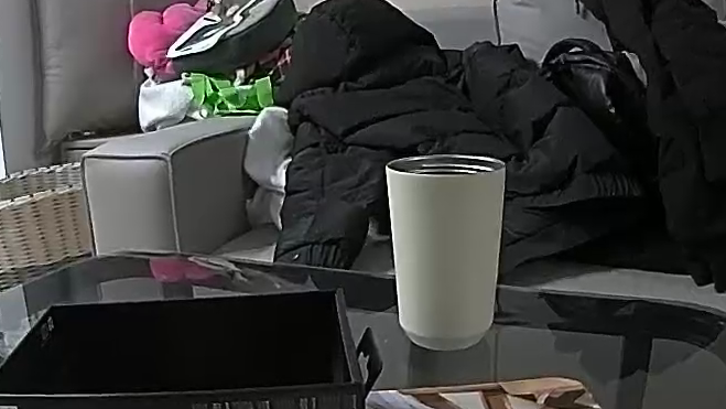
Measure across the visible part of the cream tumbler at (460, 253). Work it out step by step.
True span: about 7.4 cm
Endpoints: (392, 253), (499, 253)
Span in the image = 499 - 392 = 107 px
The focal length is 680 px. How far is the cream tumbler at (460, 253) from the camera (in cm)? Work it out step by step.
Depth = focal length * true span / span in the image = 680 * 7.4 / 107 = 47.0 cm
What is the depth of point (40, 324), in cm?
35.7
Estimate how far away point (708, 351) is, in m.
0.435
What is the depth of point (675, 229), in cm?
77.6
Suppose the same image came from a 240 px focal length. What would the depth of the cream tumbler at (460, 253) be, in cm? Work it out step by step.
Depth = focal length * true span / span in the image = 240 * 7.4 / 107 = 16.6 cm
